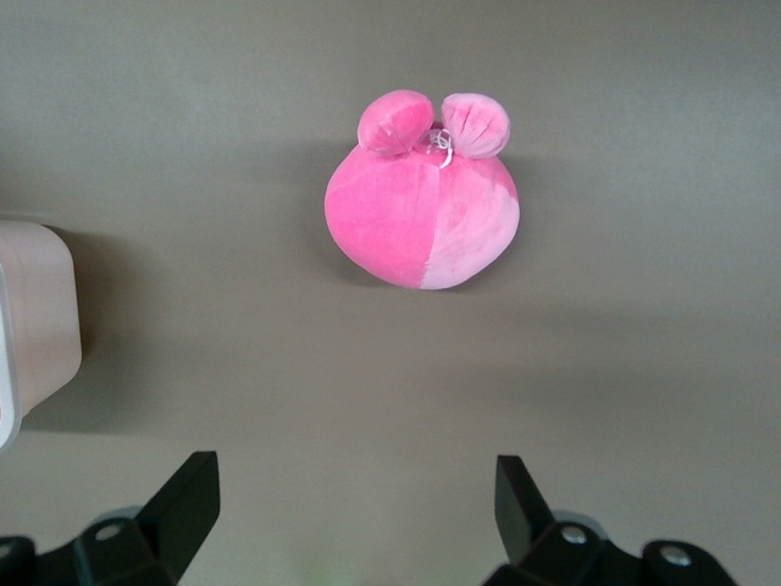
Input: I need the width of the hot-pink toy located at (424, 210). Use cm. Answer in a sentence.
Output: To fit around the hot-pink toy located at (424, 210), the fingers should spread 18 centimeters.
Input: Estimate depth: the hot-pink toy located at (424, 210). Use cm. Answer in a sentence.
Output: In camera coordinates, the hot-pink toy located at (424, 210) has a depth of 39 centimeters.
